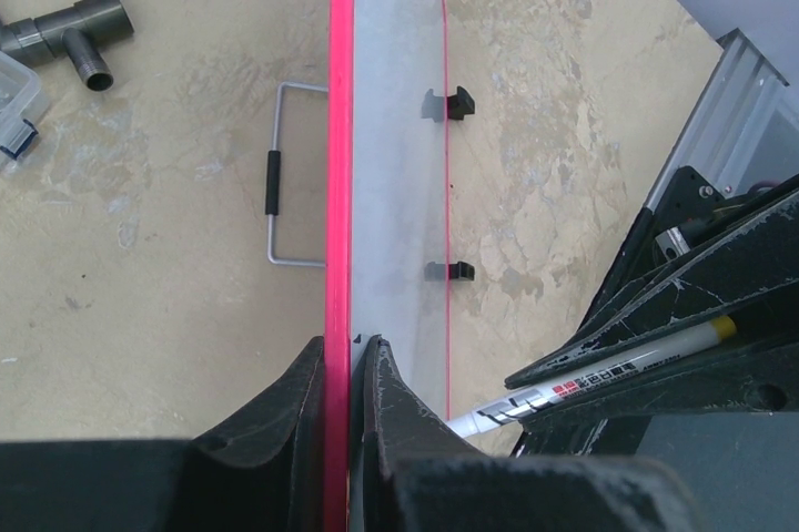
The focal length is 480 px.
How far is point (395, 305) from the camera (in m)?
0.169
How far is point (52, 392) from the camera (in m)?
0.330
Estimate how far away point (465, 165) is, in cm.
44.3
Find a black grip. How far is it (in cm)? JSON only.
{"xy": [274, 161], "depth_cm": 38.5}
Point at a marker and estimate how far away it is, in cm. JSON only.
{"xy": [528, 399], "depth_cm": 17.7}
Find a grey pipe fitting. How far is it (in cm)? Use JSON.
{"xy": [91, 24], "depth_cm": 33.8}
